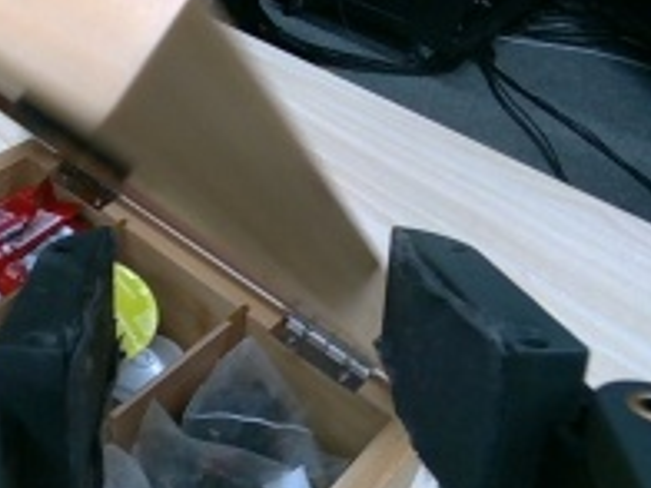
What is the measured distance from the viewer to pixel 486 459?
7.7cm

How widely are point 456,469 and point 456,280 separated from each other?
2.1 cm

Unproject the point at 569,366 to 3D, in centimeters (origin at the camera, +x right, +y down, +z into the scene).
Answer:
(2.3, 1.2, 7.5)

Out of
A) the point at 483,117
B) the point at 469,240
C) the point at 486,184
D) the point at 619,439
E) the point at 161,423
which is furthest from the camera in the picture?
the point at 483,117

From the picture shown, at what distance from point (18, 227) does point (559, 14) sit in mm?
2128

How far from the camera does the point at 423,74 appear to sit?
1842mm

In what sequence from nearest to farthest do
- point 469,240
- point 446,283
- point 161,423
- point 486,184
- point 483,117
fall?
1. point 446,283
2. point 161,423
3. point 469,240
4. point 486,184
5. point 483,117

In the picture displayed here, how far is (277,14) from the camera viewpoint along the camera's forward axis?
188.8cm

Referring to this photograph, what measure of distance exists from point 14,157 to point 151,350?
0.12 metres

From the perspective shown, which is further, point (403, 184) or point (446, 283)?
point (403, 184)

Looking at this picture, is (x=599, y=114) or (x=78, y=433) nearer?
(x=78, y=433)

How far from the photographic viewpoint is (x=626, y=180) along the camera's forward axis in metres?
1.63

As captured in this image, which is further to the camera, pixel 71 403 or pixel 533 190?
pixel 533 190

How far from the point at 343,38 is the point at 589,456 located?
1892 mm

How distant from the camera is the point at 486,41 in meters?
1.91

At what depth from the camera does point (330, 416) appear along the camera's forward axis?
0.885 ft

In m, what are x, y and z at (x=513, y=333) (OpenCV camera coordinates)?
(0.018, 0.009, 0.077)

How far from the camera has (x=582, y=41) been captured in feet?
6.77

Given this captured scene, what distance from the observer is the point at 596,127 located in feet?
5.80

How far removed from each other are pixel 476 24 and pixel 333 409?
5.541 ft

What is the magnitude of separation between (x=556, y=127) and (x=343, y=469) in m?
1.61

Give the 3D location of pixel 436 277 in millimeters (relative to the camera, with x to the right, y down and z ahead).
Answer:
(13, 4, 90)

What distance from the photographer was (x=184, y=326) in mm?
303
